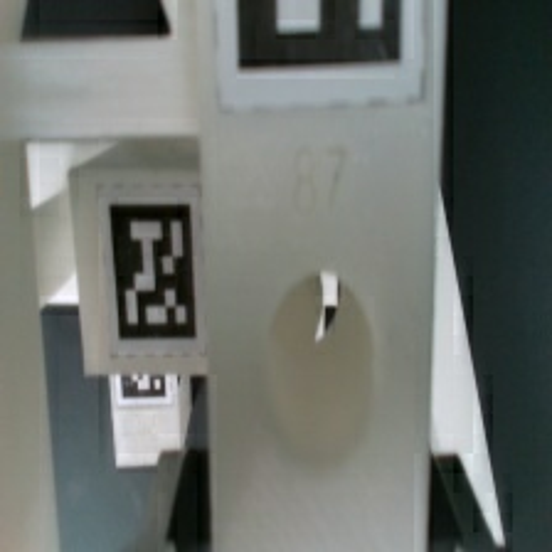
Prompt: If you measured straight from the point at (518,117) to the point at (112,513) with a ruler, what would you get, in centimeters? A rough figure will do.
Response: About 24 centimeters.

Prompt: If you measured straight from the point at (190,309) to the point at (183,368) with a ruler, what would you get, in centimeters? A rough figure will do.
Response: About 1 centimeter.

Prompt: If you measured straight from the point at (94,210) to the point at (528,104) with a ruler, what would you get, in centimeters? A rough figure will do.
Response: About 19 centimeters.

Prompt: Seen from the camera, which is farther off, the point at (112,513) or the point at (528,104)?
Response: The point at (112,513) is the more distant one.

Prompt: For this image, determine the depth of the point at (518,117). (in centimeters) A rough figure will do.
Response: Looks like 18 centimeters.

Prompt: What distance is the point at (183,368) from the camera at, in centimeters? A rough figure will do.
Response: Approximately 10 centimeters.

Prompt: Estimate the camera's range to the point at (94,210). (in centimeters) A rough figure will do.
Response: Close to 10 centimeters.

